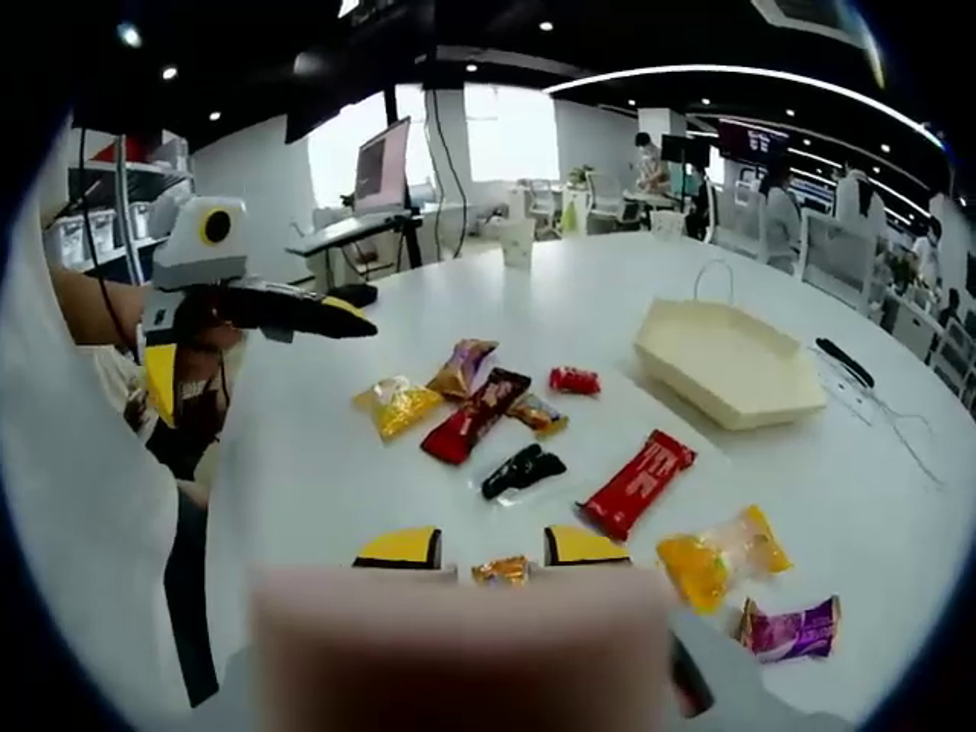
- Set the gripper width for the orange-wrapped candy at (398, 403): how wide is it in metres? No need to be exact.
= 0.04
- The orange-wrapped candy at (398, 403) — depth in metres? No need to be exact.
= 0.23
